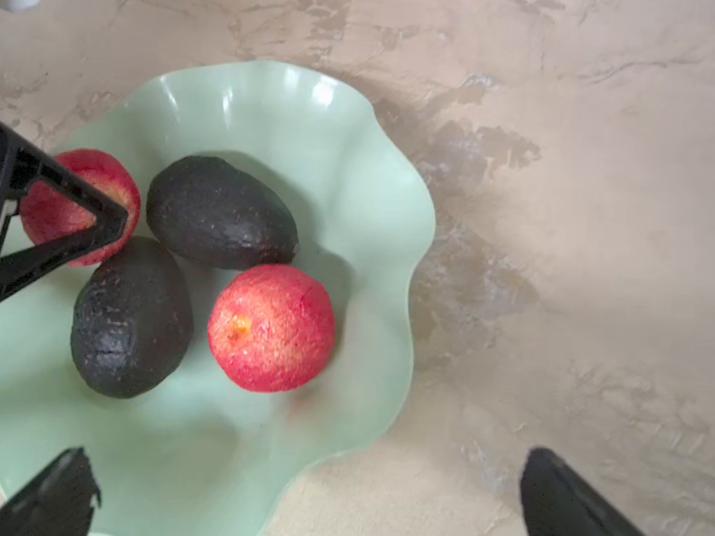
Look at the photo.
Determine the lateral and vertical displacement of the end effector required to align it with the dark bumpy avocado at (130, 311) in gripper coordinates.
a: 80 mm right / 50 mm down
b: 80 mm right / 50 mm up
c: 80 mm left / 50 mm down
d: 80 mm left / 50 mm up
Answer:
c
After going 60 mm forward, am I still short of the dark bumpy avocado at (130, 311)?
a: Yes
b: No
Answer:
a
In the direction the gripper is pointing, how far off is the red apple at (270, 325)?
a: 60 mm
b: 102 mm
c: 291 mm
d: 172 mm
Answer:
b
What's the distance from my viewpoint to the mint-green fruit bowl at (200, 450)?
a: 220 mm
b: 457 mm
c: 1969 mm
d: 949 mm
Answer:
a
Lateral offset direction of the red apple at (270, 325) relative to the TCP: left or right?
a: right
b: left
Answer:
b
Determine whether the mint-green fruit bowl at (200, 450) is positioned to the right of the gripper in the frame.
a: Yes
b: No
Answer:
b
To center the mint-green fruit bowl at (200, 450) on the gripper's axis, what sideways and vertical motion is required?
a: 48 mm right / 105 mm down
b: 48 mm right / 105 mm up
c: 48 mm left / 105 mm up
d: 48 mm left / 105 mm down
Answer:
d
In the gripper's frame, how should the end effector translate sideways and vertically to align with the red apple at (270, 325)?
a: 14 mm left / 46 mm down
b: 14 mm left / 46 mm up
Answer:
a
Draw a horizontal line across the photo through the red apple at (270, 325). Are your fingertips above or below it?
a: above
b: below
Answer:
b
